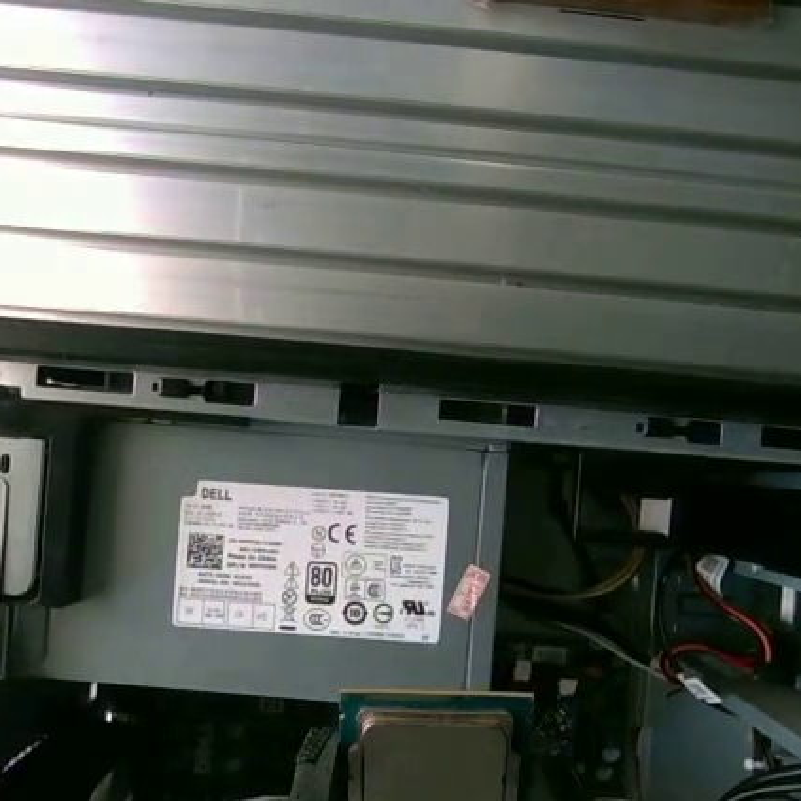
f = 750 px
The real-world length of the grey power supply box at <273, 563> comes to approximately 11.5 centimetres.
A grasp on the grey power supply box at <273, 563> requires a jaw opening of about 7.7 centimetres.
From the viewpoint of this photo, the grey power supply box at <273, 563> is 21.7 centimetres away.
